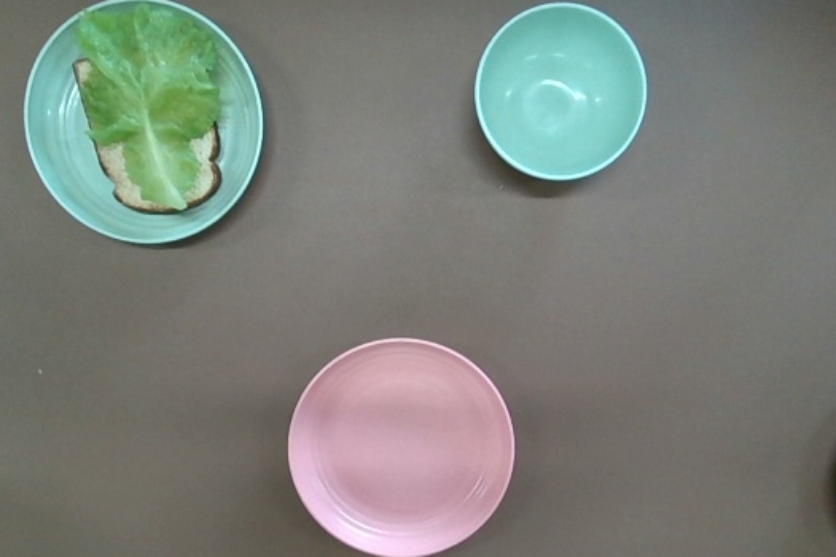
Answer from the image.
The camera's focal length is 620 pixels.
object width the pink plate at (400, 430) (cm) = 19.7
